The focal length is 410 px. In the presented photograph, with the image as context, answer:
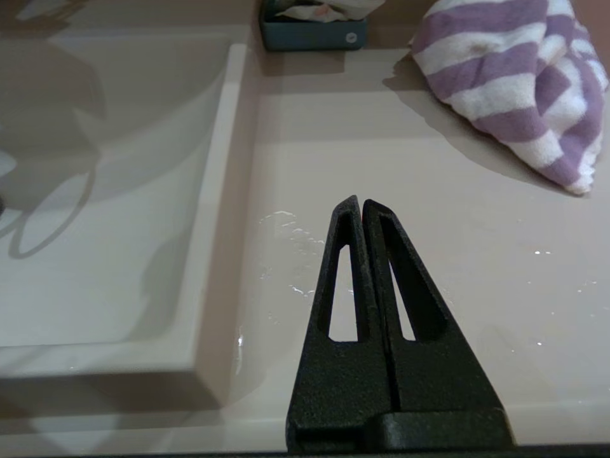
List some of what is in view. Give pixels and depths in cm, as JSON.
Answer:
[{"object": "blue tissue box", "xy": [311, 29], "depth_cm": 42.6}, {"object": "counter", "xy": [497, 266], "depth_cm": 27.8}, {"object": "purple-and-white striped towel", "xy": [510, 83], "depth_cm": 30.7}, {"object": "sink basin", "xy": [85, 266], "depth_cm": 34.4}]

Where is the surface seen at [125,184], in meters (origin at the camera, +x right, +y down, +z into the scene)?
(-0.167, -0.041, 0.395)

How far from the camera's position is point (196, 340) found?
0.215 meters

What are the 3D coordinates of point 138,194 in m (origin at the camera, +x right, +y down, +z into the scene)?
(-0.149, -0.030, 0.380)

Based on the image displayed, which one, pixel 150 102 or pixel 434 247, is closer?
pixel 434 247

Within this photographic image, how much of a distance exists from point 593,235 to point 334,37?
0.316 m

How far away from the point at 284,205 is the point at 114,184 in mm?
179

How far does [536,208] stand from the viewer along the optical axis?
1.003 ft

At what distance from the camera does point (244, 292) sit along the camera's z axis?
287 mm

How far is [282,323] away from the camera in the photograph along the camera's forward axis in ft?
0.882

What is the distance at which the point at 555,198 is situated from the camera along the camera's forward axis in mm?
310

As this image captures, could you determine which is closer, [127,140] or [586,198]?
[586,198]

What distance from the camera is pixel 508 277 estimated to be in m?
0.272

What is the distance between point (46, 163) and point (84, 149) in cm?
4.7

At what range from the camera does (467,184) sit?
327 millimetres

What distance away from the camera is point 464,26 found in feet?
1.087

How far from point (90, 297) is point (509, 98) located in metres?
0.357
